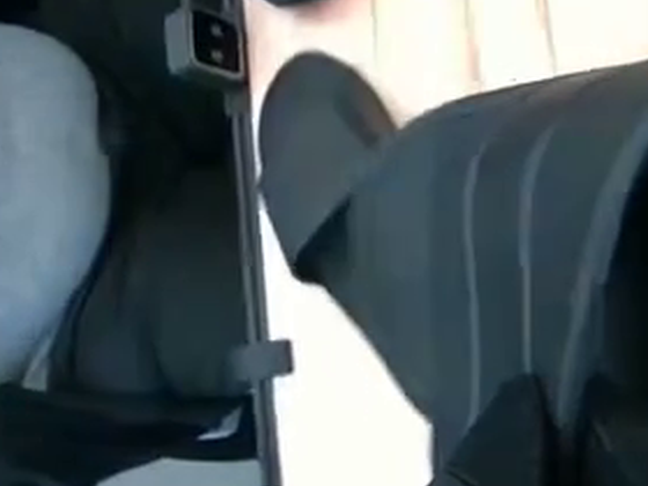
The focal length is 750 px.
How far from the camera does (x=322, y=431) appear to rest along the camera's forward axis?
509mm

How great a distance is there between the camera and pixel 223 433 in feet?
3.18

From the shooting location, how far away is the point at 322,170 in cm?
47.1

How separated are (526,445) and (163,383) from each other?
881mm

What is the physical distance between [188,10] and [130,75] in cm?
46.3

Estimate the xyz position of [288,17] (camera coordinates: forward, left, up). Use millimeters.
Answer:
(556, 22, 160)

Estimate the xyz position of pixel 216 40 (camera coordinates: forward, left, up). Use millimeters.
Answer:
(555, 71, 141)

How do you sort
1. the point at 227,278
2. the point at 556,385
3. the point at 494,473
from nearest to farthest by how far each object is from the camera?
the point at 494,473
the point at 556,385
the point at 227,278

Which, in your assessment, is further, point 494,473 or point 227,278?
point 227,278

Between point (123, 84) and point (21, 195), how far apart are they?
186 millimetres

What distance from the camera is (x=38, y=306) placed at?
95.4 centimetres

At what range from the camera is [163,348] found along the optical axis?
2.972 ft

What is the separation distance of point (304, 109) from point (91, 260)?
0.53 metres

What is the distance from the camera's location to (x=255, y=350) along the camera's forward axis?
539mm

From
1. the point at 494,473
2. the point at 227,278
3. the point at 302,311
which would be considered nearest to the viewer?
the point at 494,473

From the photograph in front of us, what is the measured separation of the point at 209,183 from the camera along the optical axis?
3.093 feet

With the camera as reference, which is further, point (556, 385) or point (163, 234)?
point (163, 234)

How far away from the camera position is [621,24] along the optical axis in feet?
1.32

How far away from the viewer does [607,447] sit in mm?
73

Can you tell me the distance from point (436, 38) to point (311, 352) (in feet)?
0.74

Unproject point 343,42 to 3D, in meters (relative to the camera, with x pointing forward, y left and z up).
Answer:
(0.524, -0.016, 0.136)

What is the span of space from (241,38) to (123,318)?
0.46 m
